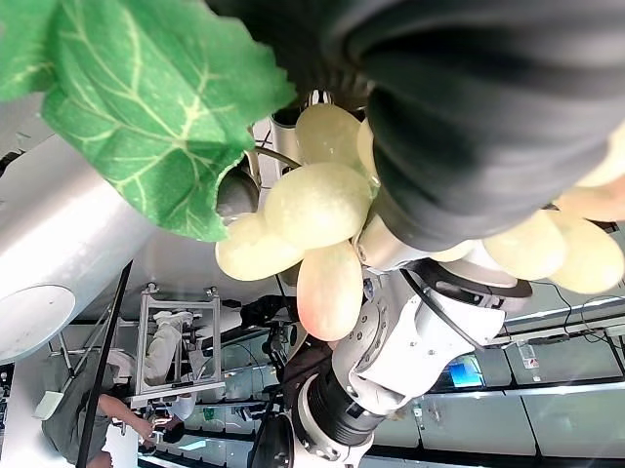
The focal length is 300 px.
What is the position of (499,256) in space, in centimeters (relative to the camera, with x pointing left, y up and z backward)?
(-6.3, -0.1, -10.8)

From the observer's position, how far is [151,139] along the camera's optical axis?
0.07 meters

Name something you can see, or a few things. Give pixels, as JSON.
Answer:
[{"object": "person", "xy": [108, 414]}]

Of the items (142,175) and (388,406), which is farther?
(388,406)

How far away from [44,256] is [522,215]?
226mm

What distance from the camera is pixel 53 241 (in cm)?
17.7

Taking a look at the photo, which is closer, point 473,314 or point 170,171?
point 170,171

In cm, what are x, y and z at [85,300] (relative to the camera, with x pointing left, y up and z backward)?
(15.6, -3.2, -20.4)

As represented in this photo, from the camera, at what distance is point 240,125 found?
0.242ft

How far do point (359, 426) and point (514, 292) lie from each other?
160 millimetres

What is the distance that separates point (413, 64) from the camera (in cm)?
5.0

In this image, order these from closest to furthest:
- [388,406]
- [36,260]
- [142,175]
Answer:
[142,175], [36,260], [388,406]

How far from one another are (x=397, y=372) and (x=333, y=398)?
2.54 inches

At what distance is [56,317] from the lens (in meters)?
0.19

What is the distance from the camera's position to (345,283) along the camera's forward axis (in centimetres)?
10.5

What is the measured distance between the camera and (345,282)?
0.345ft

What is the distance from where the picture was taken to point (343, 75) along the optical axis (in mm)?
69
